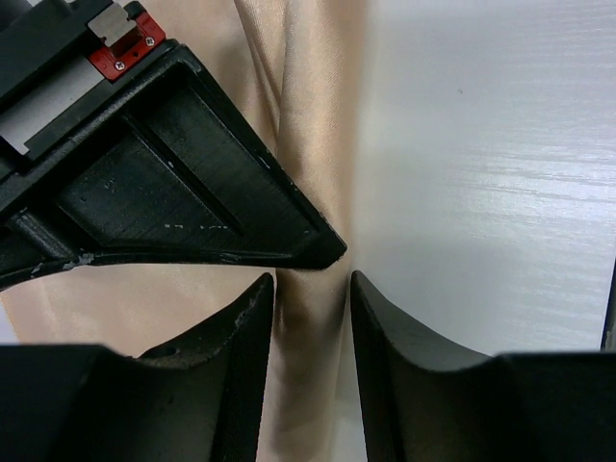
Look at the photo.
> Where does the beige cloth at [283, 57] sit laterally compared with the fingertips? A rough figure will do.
left: 1 centimeter
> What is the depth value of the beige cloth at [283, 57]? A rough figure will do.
17 centimeters
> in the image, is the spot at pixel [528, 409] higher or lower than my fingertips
lower
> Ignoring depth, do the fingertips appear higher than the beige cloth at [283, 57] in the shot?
no
